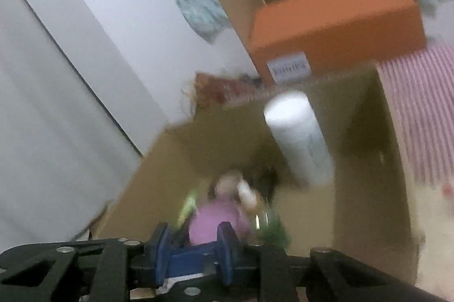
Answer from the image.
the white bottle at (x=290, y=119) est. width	4.8 centimetres.
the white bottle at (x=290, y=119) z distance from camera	29.3 centimetres.
